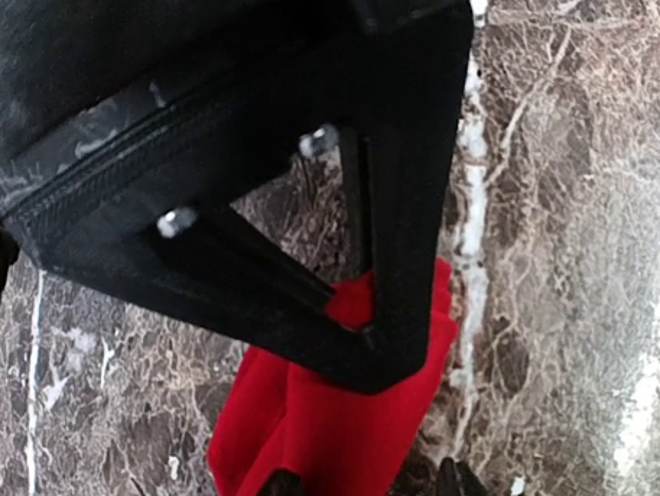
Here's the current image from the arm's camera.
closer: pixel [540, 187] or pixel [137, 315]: pixel [540, 187]
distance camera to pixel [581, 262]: 11.3cm
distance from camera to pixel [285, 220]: 14.5cm
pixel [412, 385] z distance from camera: 10.6cm
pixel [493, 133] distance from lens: 12.6cm
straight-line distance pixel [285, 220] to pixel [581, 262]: 8.3cm
